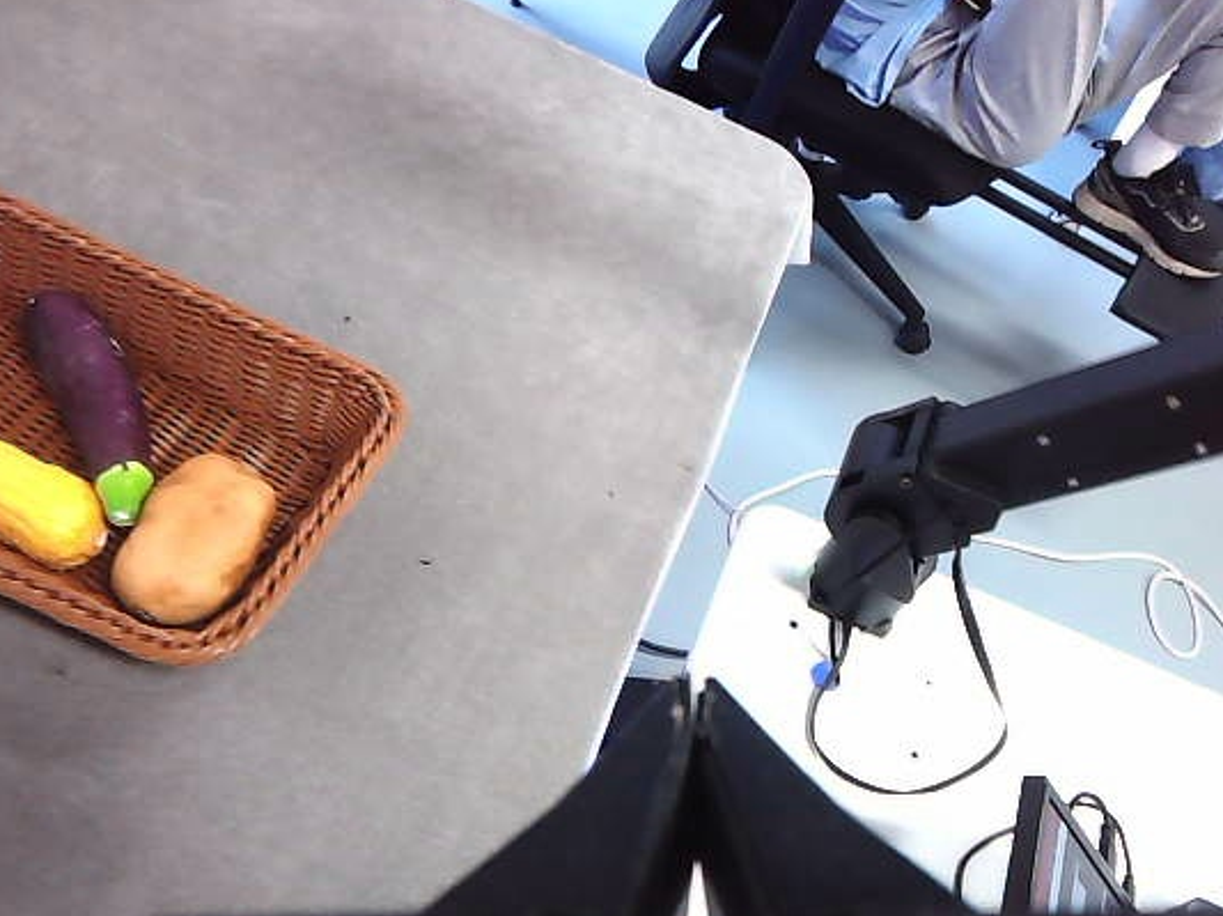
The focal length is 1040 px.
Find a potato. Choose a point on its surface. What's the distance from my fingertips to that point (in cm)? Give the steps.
Where the fingertips would meet: pixel (693, 712), depth ≈ 13.3 cm
Potato: pixel (189, 552), depth ≈ 49.3 cm
Ahead = object depth - fingertip depth = 49.3 - 13.3 = 36.0 cm
Right of the fingertips ≈ -23.8 cm
Down from the fingertips ≈ -0.3 cm
Total distance = √(ahead² + right² + down²) = √(36.0² + (-23.8)² + (-0.3)²) = 43.2 cm
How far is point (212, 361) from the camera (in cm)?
58.2
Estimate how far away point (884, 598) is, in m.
0.607
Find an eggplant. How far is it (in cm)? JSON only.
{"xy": [76, 356], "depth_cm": 54.6}
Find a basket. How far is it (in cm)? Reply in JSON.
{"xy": [242, 386], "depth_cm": 58.9}
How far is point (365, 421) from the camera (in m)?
0.576
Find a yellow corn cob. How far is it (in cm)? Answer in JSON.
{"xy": [21, 499], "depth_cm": 49.2}
